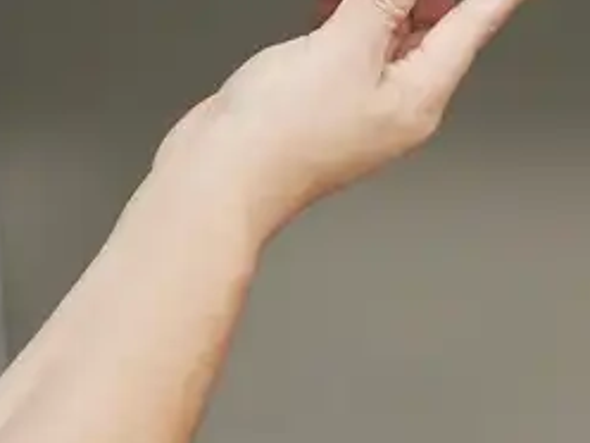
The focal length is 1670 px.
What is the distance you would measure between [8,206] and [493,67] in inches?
12.5

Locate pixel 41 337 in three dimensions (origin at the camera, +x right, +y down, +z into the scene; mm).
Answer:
(-78, 36, 541)

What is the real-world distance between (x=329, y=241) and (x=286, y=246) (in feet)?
0.09

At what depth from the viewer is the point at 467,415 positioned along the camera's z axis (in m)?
1.09

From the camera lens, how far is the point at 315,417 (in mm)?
1101

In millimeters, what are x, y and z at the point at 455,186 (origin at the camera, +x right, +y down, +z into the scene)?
(101, -22, 1053)

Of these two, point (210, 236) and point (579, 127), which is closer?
point (210, 236)

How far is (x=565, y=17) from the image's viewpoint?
3.36 feet

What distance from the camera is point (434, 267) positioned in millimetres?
1067

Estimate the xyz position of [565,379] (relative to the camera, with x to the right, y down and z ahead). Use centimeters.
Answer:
(17, 10, 107)

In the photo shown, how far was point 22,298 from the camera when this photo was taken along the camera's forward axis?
109 cm

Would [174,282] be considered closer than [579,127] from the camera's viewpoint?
Yes

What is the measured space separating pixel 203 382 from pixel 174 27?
0.56 metres

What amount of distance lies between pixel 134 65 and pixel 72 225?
111 millimetres

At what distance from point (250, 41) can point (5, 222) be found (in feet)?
0.63

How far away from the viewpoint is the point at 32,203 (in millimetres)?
1086

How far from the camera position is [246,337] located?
1089mm

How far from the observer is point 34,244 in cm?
109

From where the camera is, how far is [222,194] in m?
0.56

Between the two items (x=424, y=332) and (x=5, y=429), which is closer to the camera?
(x=5, y=429)

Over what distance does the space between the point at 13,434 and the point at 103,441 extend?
0.03m
